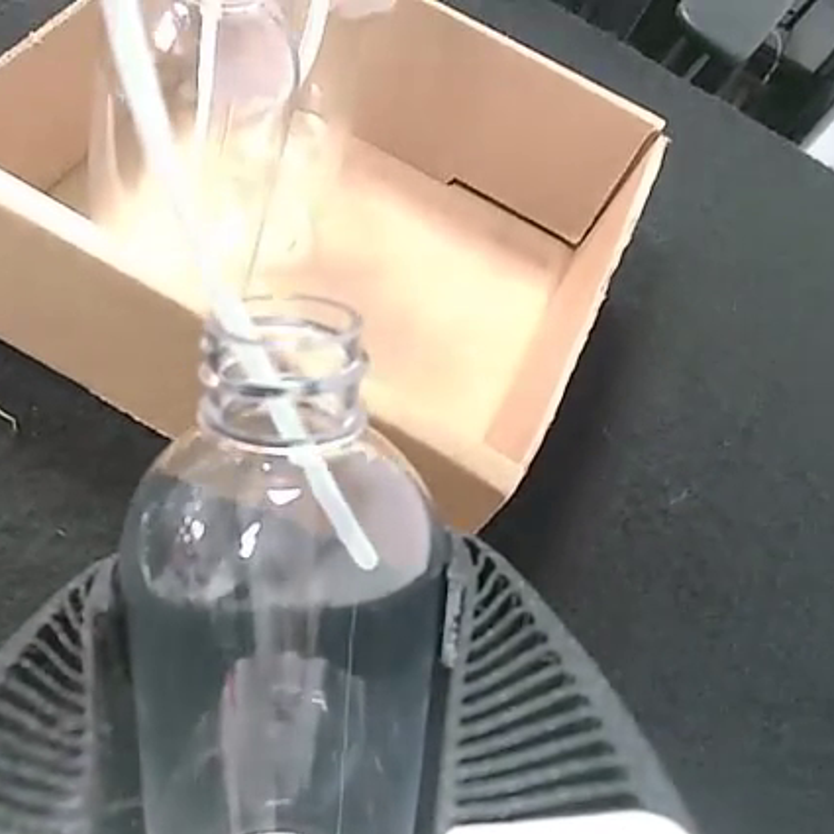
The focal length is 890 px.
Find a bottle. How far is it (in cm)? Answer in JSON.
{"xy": [285, 658], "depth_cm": 10.4}
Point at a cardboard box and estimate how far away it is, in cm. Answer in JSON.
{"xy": [499, 175], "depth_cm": 29.8}
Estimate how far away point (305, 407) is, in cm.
10.5
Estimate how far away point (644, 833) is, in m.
0.078
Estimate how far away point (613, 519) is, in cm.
25.0
